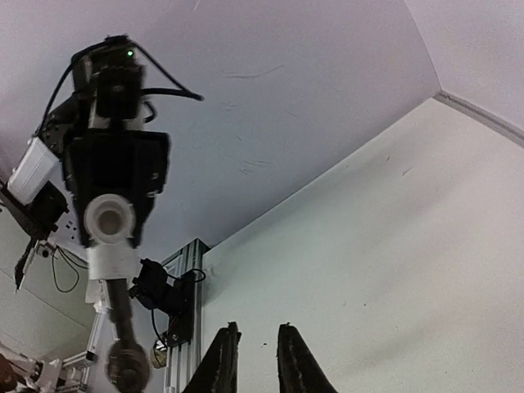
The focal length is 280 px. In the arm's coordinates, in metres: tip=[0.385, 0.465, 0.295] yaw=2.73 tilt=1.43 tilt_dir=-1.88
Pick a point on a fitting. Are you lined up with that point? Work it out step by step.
Fitting: pixel (110, 222)
Where the gripper would land if it went straight down: below the picture
Gap right in the picture: about -0.099 m
Gap up in the picture: about 0.090 m
Picture right, in the arm's axes = (cos(yaw), sin(yaw)) = (cos(2.73), sin(2.73)) = (-0.916, 0.400)
Picture up, in the arm's axes = (-sin(yaw), cos(yaw)) = (-0.400, -0.916)
Move = gap right * picture right + gap up * picture up = -0.099 * (-0.916, 0.400) + 0.090 * (-0.400, -0.916) = (0.055, -0.122) m
Goal = tip + move = (0.385, 0.465) + (0.055, -0.122) = (0.440, 0.343) m
Distance to move = sqrt(0.055^2 + (-0.122)^2) = 0.134 m
Lined up (within 0.02 m)? 0.134 >= 0.02, so no
